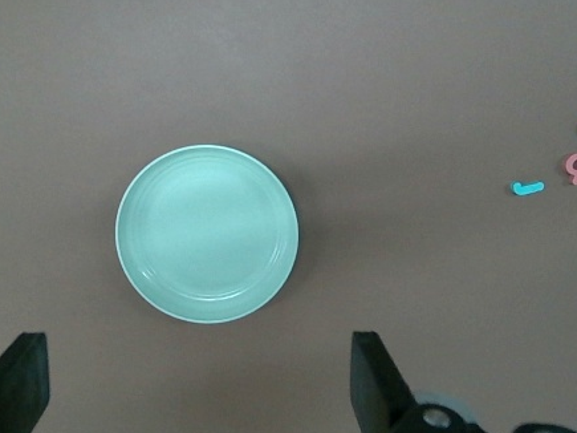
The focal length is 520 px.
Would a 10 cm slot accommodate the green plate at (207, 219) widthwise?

no

